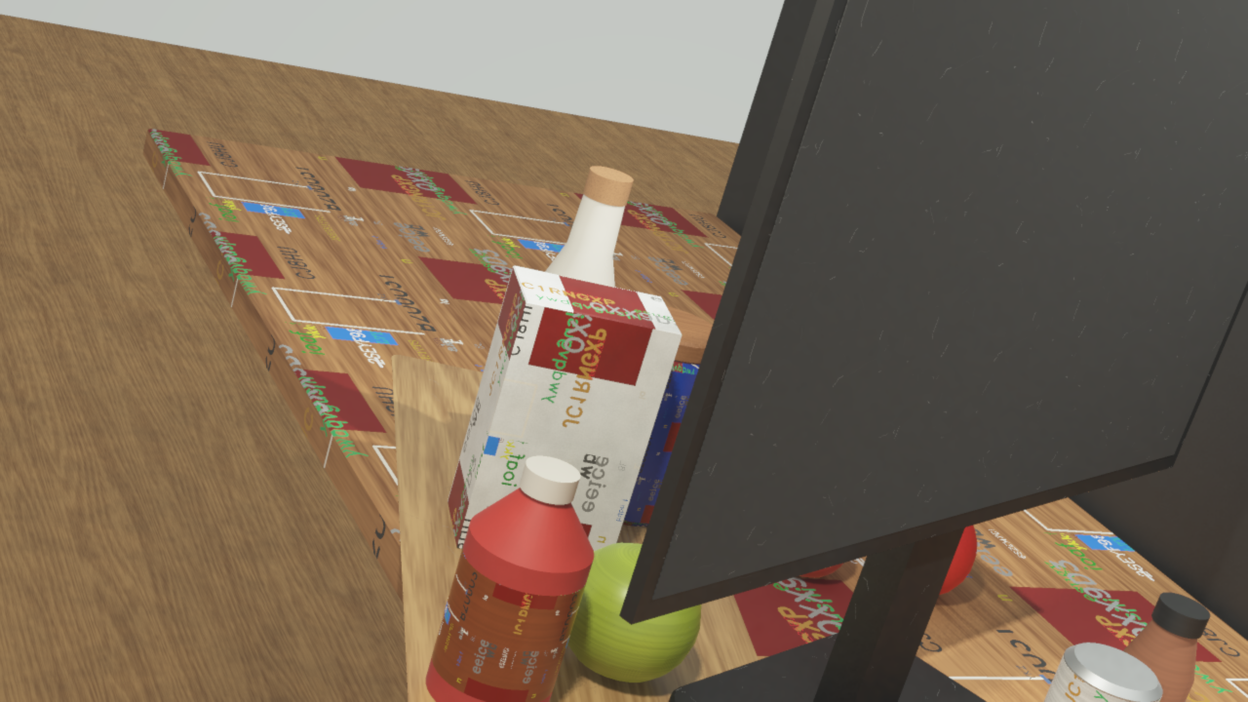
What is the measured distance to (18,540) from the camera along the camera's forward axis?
255.9 cm

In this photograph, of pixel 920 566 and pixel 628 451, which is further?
pixel 628 451

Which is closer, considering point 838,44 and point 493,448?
point 838,44

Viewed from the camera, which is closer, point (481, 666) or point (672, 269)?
point (481, 666)

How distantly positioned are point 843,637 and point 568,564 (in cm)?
19.1

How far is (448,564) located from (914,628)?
28.9cm

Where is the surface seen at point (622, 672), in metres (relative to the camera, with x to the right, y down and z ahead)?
(-0.001, 0.182, 1.030)

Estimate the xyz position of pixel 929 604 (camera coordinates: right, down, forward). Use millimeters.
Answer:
(179, 149, 1063)

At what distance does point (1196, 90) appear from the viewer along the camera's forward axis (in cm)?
99.8

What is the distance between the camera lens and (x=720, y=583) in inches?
33.42

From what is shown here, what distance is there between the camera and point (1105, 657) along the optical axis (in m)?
0.951

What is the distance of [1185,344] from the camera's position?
115.3 centimetres

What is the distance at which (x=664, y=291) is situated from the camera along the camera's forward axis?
179.0 centimetres

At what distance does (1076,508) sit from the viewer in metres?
1.547

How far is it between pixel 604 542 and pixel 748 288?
0.445m

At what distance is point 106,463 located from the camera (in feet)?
9.340

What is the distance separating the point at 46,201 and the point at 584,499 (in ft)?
9.818

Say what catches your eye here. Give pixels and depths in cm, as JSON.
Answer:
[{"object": "box", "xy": [566, 396], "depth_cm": 112.6}]
